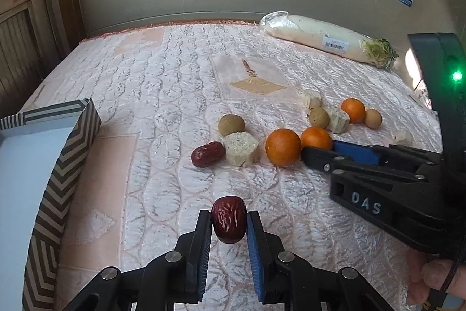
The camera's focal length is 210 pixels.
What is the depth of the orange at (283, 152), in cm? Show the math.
Actual span ≈ 3.2 cm
Opposite edges: (283, 128), (283, 166)
Span in the image = 166 − 128 = 38 px
Depth = focal length × actual span ÷ span in the image = 210 × 3.2 ÷ 38 = 17.7 cm
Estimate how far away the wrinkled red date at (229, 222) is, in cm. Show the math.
Actual span ≈ 2.7 cm
Opposite edges: (228, 196), (230, 243)
Span in the image = √((230 − 228)² + (243 − 196)²) = 47 px
Depth = focal length × actual span ÷ span in the image = 210 × 2.7 ÷ 47 = 12.1 cm
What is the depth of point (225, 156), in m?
0.179
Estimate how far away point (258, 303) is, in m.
0.116
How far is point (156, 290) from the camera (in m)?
0.061
